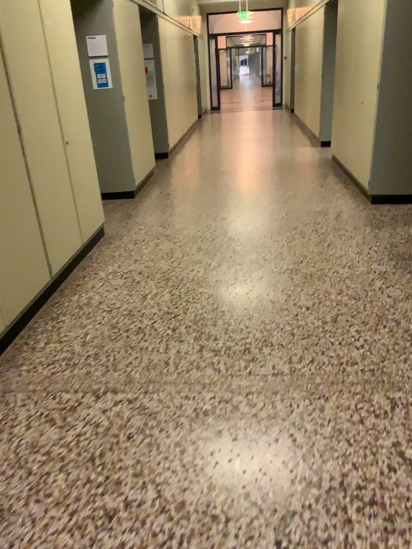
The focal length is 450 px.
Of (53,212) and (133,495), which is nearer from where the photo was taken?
(133,495)

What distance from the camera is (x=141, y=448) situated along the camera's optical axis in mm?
1886

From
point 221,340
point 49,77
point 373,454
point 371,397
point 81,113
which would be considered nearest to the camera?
point 373,454

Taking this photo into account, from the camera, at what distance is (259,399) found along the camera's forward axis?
6.98 ft

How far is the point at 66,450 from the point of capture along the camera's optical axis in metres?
1.89

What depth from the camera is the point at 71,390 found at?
226cm

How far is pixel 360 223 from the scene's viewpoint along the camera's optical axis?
14.0 feet

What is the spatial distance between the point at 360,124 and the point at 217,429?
4.10 meters

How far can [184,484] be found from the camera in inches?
67.3

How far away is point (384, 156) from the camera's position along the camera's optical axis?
4484 millimetres

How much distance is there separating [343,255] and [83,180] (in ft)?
7.24

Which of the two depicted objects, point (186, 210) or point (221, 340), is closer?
point (221, 340)

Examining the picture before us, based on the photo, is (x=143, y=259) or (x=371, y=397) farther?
(x=143, y=259)

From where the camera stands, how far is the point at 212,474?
175 centimetres

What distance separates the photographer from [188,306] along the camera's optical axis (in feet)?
9.82

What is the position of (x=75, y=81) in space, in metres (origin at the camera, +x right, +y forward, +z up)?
(-1.07, 3.73, 1.53)

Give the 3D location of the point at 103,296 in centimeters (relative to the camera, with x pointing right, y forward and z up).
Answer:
(-72, 319, -19)

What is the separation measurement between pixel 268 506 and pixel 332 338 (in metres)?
1.16

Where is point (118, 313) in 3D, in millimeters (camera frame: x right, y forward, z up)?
(-566, 2955, -290)

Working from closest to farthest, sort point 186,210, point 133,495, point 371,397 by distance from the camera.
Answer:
point 133,495, point 371,397, point 186,210

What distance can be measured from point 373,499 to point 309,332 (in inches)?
43.9

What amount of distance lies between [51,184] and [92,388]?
1568mm

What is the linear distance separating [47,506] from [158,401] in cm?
66
